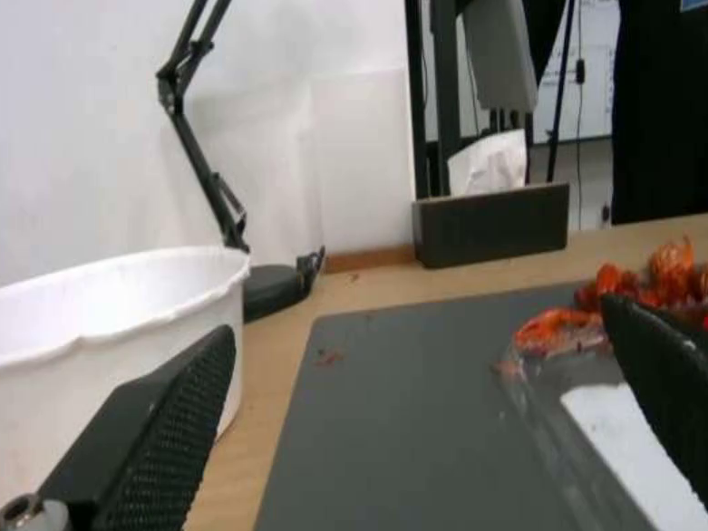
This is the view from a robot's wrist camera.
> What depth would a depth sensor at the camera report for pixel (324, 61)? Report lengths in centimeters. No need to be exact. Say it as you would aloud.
seventy-four centimetres
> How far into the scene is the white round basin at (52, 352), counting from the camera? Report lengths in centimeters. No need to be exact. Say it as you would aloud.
twenty-four centimetres
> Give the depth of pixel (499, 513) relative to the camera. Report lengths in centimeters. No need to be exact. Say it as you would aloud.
twenty-three centimetres
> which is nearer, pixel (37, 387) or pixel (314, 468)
pixel (37, 387)
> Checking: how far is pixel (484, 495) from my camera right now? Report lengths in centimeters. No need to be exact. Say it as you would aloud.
twenty-four centimetres
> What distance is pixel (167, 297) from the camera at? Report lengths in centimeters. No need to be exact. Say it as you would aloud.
forty-four centimetres
